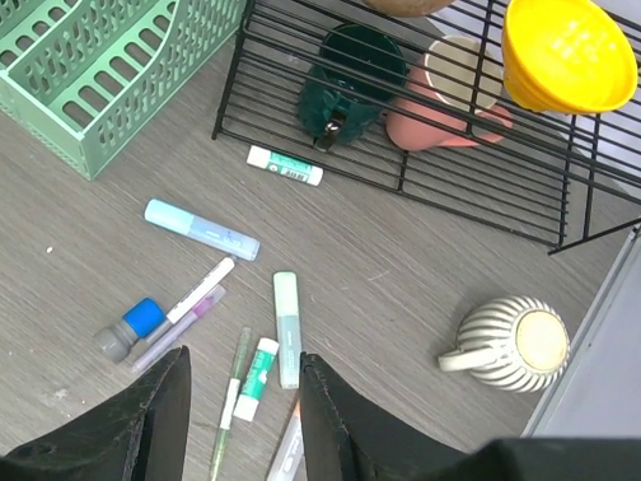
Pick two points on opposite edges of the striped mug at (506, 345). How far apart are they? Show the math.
Real size ≈ 9.5 cm
Edge pixels: (494, 386), (522, 297)
Size in the image = √((522 − 494)² + (386 − 297)²) = 93 px
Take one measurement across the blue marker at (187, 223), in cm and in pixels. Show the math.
Real size ≈ 11.8 cm
Edge pixels: (146, 207), (257, 252)
Size in the image = √((257 − 146)² + (252 − 207)²) = 120 px
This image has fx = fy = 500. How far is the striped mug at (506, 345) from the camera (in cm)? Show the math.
Distance from the camera = focal length × real size / size in the image = 500 × 9.5 / 93 = 51.1 cm
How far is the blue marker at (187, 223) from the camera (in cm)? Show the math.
Distance from the camera = focal length × real size / size in the image = 500 × 11.8 / 120 = 49.2 cm
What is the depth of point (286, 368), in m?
0.493
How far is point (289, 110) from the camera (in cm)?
55.0
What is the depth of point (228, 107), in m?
0.535
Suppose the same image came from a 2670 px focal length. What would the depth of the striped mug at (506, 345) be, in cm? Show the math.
Distance from the camera = focal length × real size / size in the image = 2670 × 9.5 / 93 = 272.7 cm
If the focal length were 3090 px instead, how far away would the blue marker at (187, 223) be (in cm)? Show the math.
Distance from the camera = focal length × real size / size in the image = 3090 × 11.8 / 120 = 303.9 cm
